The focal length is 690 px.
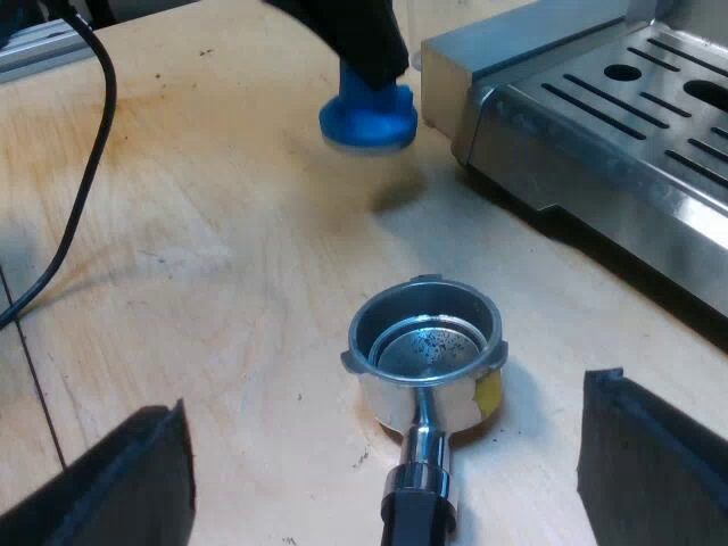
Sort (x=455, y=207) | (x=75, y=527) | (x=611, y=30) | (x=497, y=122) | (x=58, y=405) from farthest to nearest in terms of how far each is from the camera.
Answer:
(x=611, y=30) > (x=455, y=207) > (x=497, y=122) > (x=58, y=405) > (x=75, y=527)

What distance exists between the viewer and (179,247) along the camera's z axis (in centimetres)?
37.7

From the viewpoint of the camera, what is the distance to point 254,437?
285mm

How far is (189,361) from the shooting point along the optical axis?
1.042ft

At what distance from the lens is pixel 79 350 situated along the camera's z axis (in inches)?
12.88

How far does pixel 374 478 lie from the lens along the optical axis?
268 millimetres

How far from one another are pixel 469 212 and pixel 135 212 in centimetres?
19.1

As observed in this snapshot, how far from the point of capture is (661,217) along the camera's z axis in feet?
0.96

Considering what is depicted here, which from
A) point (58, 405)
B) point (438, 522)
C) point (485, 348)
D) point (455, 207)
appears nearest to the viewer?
point (438, 522)

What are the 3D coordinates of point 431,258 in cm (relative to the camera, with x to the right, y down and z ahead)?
(2.9, -1.4, 35.6)

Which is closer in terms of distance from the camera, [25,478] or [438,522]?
[438,522]

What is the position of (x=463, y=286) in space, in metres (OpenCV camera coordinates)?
(0.037, 0.000, 0.286)

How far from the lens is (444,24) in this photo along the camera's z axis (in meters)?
0.47

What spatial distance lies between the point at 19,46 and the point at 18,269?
0.25 meters

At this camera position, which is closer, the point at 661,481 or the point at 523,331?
the point at 661,481

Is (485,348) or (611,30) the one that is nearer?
(485,348)

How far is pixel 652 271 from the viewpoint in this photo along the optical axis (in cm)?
31.1

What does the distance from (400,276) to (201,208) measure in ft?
0.43

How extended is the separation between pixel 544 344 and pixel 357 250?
110 millimetres

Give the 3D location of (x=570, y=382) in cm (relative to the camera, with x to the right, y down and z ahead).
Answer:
(8.3, 4.1, 29.4)

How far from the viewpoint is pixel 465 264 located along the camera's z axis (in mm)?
351

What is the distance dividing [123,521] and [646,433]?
6.5 cm

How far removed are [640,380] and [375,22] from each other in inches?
7.49
